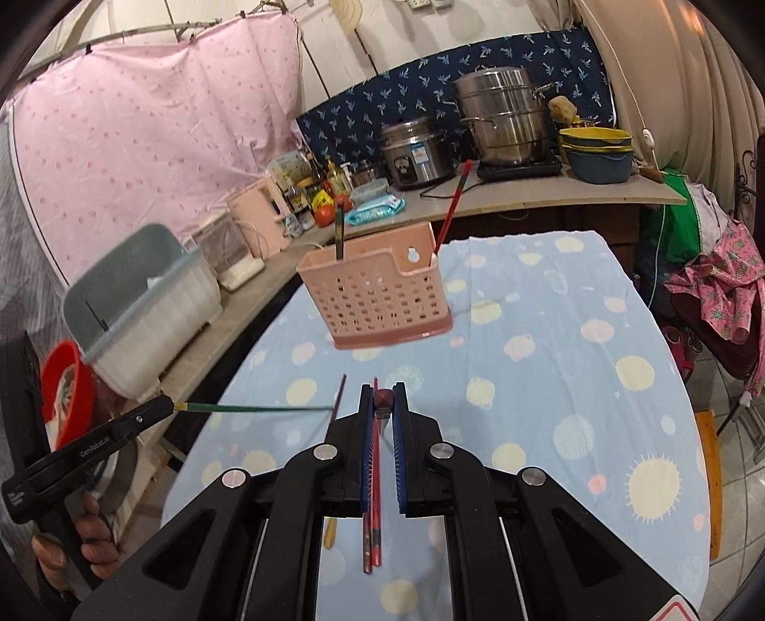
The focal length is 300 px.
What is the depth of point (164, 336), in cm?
51.7
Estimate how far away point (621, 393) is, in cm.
23.5
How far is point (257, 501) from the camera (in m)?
0.06
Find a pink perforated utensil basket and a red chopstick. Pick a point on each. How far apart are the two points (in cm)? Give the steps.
Pink perforated utensil basket: pixel (378, 296), depth: about 39.2 cm
Red chopstick: pixel (463, 179), depth: about 31.3 cm
Offset across the image: about 16.8 cm
Depth offset = 39.2 - 31.3 = 7.9 cm
Total distance = sqrt(offset across the image^2 + depth offset^2) = sqrt(16.8^2 + 7.9^2) = 18.6 cm
